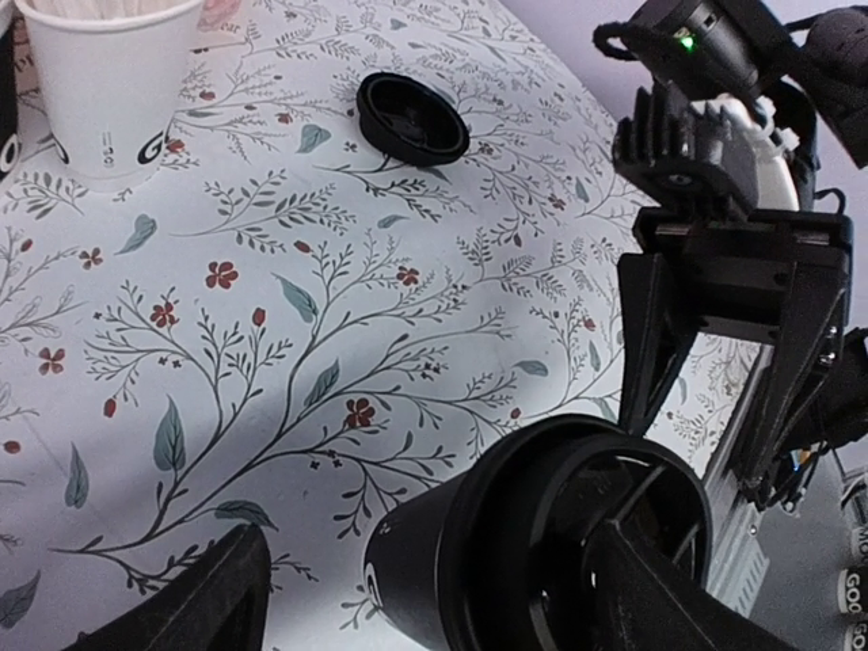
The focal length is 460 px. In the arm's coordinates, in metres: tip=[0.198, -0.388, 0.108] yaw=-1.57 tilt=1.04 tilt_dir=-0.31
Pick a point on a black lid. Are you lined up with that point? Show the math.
Black lid: pixel (404, 118)
Going straight down, the gripper lands at: (431, 552)
Error right in the image ≈ 0.027 m (as if seen from straight overhead; perspective puts the point's pixel left of the landing spot)
Error up in the image ≈ 0.289 m
Image right, in the arm's axes = (cos(yaw), sin(yaw)) = (cos(-1.57), sin(-1.57)) = (0.001, -1.000)
Image up, in the arm's axes = (-sin(yaw), cos(yaw)) = (1.000, 0.001)
Move = error right * image right + error up * image up = 0.027 * (0.001, -1.000) + 0.289 * (1.000, 0.001) = (0.289, -0.027) m
Target = tip + move = (0.198, -0.388) + (0.289, -0.027) = (0.487, -0.415) m
Length of the move = sqrt(0.289^2 + (-0.027)^2) = 0.290 m
Lined up (within 0.02 m)? 0.290 >= 0.02, so no
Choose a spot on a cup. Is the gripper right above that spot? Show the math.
Cup: pixel (110, 73)
Going straight down, the gripper lands at: (431, 552)
Error right in the image ≈ -0.131 m
Error up in the image ≈ 0.148 m
Image right, in the arm's axes = (cos(yaw), sin(yaw)) = (cos(-1.57), sin(-1.57)) = (0.001, -1.000)
Image up, in the arm's axes = (-sin(yaw), cos(yaw)) = (1.000, 0.001)
Move = error right * image right + error up * image up = -0.131 * (0.001, -1.000) + 0.148 * (1.000, 0.001) = (0.148, 0.131) m
Target = tip + move = (0.198, -0.388) + (0.148, 0.131) = (0.346, -0.257) m
Length of the move = sqrt(0.148^2 + 0.131^2) = 0.198 m
Lined up (within 0.02 m)? 0.198 >= 0.02, so no
